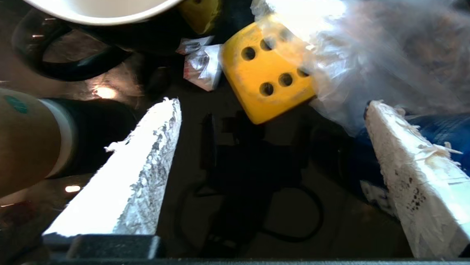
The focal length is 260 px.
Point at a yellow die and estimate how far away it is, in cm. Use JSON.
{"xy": [267, 73], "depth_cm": 15.1}
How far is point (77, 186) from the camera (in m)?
0.191
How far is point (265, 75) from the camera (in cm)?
15.1
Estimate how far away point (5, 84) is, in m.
0.192
